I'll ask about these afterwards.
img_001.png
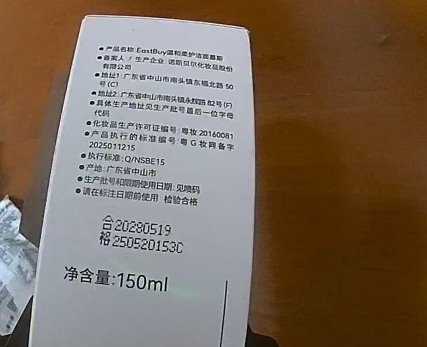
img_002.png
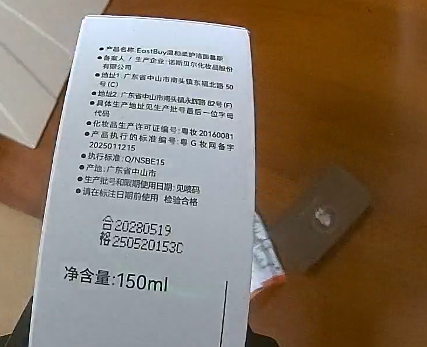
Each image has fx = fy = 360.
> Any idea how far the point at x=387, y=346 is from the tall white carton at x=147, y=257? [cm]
43.0 cm
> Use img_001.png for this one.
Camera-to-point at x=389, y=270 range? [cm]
15.0 cm
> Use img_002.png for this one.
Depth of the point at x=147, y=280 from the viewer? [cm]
8.2 cm
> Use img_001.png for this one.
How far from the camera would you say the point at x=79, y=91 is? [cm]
9.9 cm
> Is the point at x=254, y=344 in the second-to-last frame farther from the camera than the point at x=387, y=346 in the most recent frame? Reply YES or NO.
NO
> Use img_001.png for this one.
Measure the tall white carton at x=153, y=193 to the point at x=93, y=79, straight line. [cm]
4.0 cm
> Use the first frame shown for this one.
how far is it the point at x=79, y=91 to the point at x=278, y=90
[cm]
11.2 cm
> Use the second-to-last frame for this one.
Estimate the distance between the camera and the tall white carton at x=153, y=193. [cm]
9.2 cm
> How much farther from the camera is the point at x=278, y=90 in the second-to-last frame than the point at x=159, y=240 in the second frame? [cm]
9.7 cm
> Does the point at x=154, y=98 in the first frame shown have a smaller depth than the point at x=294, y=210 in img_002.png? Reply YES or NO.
YES
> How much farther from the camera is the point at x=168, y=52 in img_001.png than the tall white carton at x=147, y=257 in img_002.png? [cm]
2.4 cm
